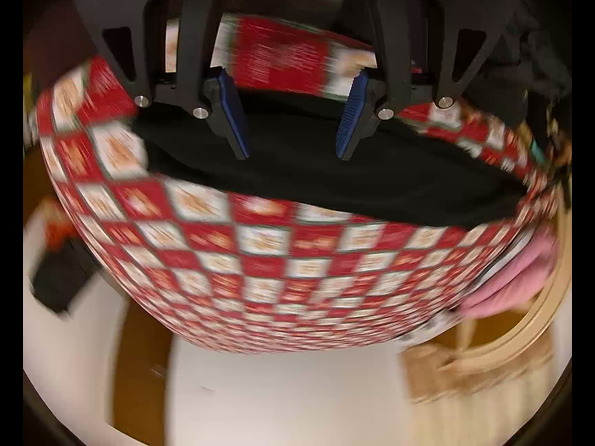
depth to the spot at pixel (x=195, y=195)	27.0 cm
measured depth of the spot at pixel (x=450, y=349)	98.8 cm
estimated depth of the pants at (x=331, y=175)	27.2 cm
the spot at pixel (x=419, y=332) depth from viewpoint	105.6 cm
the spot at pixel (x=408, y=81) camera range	5.3 cm
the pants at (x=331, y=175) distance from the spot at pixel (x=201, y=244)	27.1 cm
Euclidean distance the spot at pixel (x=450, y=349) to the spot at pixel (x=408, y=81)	182.0 cm
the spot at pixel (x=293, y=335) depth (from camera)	91.3 cm
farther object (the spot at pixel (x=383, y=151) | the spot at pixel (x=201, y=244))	the spot at pixel (x=201, y=244)
